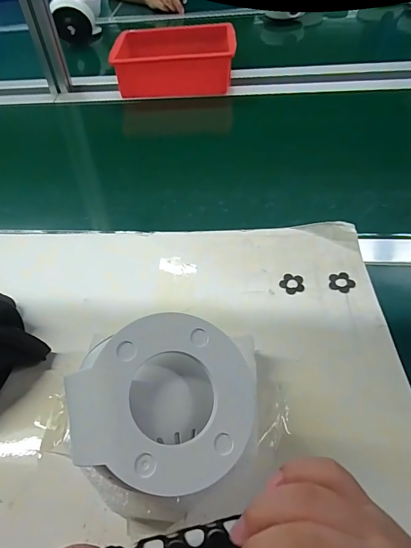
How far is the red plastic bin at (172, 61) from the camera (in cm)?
74.5
